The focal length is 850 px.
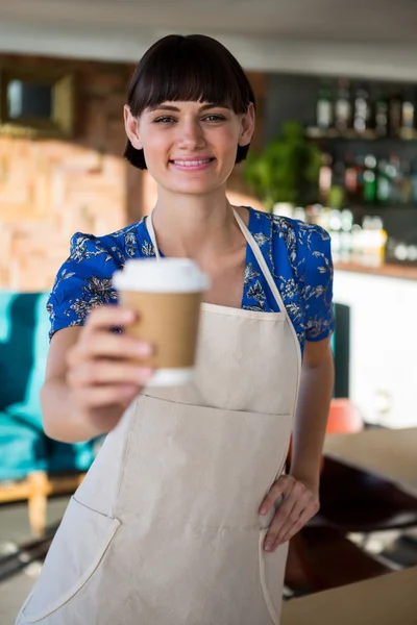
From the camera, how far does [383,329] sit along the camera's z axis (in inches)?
204

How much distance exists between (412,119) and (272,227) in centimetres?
685

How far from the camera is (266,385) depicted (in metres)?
1.40

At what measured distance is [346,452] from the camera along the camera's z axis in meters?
2.71

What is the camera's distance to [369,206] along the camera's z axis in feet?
25.7

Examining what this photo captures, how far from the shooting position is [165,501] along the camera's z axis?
1349mm

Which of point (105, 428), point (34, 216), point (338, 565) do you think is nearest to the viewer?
point (105, 428)

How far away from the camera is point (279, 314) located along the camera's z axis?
1405 millimetres

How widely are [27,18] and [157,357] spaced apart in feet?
20.6

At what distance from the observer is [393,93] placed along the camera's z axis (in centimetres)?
800

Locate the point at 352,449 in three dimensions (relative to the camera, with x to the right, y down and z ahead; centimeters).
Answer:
(47, 45, 276)

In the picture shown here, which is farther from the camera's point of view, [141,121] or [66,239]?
[66,239]

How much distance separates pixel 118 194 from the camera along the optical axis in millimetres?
7211

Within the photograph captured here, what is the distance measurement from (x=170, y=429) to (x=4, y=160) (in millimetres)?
5802

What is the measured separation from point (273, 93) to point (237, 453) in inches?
265

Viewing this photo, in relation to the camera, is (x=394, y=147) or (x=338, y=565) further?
(x=394, y=147)

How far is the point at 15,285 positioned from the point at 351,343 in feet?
9.71

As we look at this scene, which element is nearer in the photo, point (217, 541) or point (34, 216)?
point (217, 541)

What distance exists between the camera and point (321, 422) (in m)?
1.55

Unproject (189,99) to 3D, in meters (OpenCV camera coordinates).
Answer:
(-0.03, -0.33, 1.31)

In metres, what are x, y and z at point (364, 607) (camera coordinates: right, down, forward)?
(0.29, 0.55, 1.58)

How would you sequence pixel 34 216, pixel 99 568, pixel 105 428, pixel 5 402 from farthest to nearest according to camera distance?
pixel 34 216, pixel 5 402, pixel 99 568, pixel 105 428

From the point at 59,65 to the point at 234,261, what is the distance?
5904 mm
